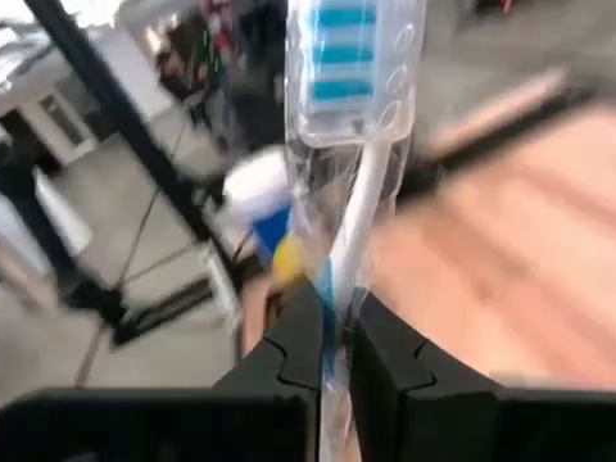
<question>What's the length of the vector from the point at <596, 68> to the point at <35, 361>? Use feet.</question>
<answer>Roughly 13.7 feet</answer>
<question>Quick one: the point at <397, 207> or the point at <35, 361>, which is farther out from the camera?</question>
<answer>The point at <35, 361></answer>
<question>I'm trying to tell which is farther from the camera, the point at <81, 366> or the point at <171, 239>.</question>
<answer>The point at <171, 239></answer>
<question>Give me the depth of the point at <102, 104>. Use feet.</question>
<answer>Roughly 2.0 feet</answer>
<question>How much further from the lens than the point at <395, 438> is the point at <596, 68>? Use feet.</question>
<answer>Roughly 8.5 feet</answer>
